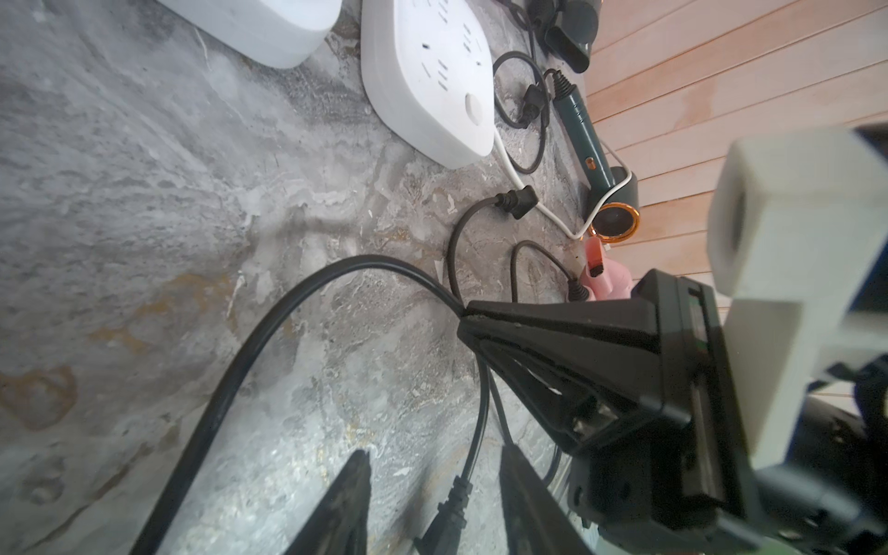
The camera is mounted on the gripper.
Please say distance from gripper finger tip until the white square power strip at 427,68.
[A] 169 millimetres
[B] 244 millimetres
A
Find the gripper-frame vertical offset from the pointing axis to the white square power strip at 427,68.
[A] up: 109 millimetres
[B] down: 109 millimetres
A
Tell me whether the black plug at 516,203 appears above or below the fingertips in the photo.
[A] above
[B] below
A
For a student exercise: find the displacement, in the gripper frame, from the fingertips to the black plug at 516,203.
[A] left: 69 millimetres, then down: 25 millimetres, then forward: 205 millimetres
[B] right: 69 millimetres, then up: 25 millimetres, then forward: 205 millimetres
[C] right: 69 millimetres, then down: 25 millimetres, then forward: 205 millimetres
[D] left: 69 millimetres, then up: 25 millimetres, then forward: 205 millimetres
B
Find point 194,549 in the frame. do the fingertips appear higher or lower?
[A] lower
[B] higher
B
